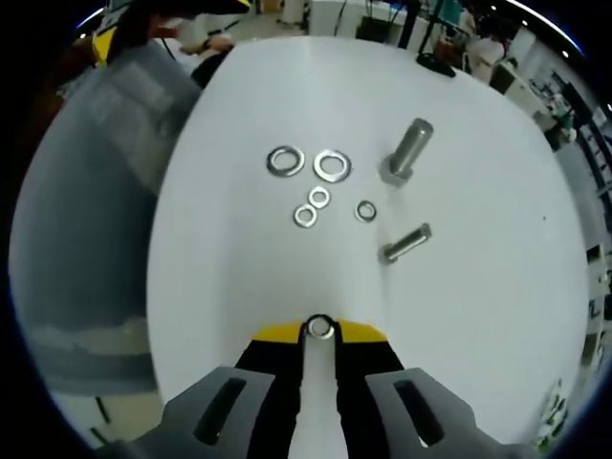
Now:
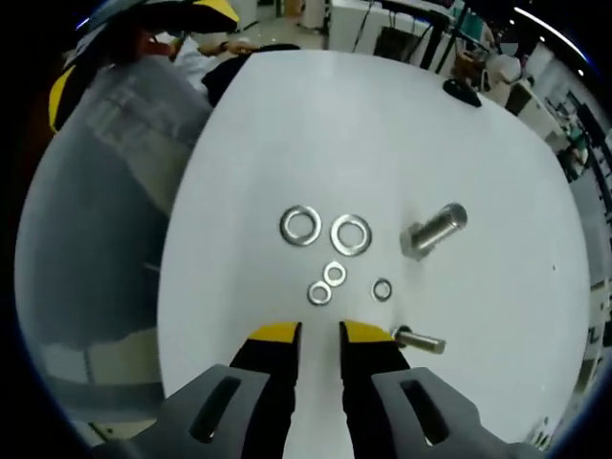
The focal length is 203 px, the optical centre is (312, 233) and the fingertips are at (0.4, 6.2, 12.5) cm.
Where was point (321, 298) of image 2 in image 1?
[307, 219]
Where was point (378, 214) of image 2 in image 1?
[357, 152]
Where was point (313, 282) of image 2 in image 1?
[298, 206]
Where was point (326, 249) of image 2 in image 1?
[310, 177]
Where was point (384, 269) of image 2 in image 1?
[366, 193]
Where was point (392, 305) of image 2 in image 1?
[376, 224]
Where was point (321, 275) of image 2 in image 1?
[306, 199]
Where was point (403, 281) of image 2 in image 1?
[386, 203]
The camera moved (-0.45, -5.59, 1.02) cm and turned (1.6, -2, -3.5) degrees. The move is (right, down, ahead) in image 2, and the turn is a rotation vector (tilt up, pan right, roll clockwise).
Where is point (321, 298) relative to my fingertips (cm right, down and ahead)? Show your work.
Same point in image 1: (307, 219)
Lens distortion: small
With the camera's turn undone = (307, 219) rotated by (-1.6, 2, 3.5) degrees = (315, 225)
Parallax in y = 225 - 298 = -73 px
Pixels from centre = 225 - 233 = -8 px
Depth = (focal length · move down - pixels from centre · move ahead) / parallax = (203 · (-5.59) - (-8) · 1.02) / (-73) = (-1134.77 - (-8.16)) / (-73) = -1126.61 / (-73) = 15.4 cm
Right of the camera ≈ 0.7 cm
Down from the camera ≈ 5.1 cm
Offset = (right, down, depth) - fingertips = (0.7, 5.1, 15.4) - (0.4, 6.2, 12.5) = (0.3, -1.1, 2.9) cm
Between the fingers? no
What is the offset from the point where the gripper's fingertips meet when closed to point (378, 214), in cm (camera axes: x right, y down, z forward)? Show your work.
Same point in image 1: (357, 152)
Lens distortion: too large to triangulate
Estimated depth ≈ 17.2 cm
Right of the camera ≈ 5.8 cm
Down from the camera ≈ -1.7 cm
Offset = (right, down, depth) - fingertips = (5.8, -1.7, 17.2) - (0.4, 6.2, 12.5) = (5.4, -7.9, 4.7) cm
Between the fingers? no
